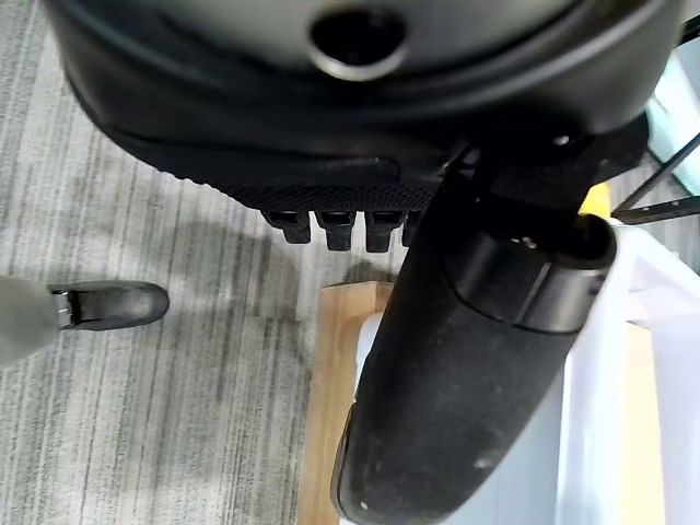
Roughly how much farther back than the surface at (453,490) is the surface at (46,175)? Reply in plain English. I'd say 0.367 meters.
Along the viewing direction, how far away is the surface at (96,242)? Reply in plain English. It's roughly 0.462 meters from the lens.
Tell me: the surface at (158,391) or the surface at (515,436), which is nearer the camera? Reply in plain English. Looks like the surface at (515,436).
Give the depth of the surface at (211,365) relative to the camera. Reply in plain English. It's roughly 0.518 meters from the lens.
Estimate the distance from the camera to the surface at (551,21). Reply in plain English. 0.042 meters.
How far apart, point to point, are the surface at (551,21) and the surface at (211,365)? Reply in plain English. approx 0.571 meters
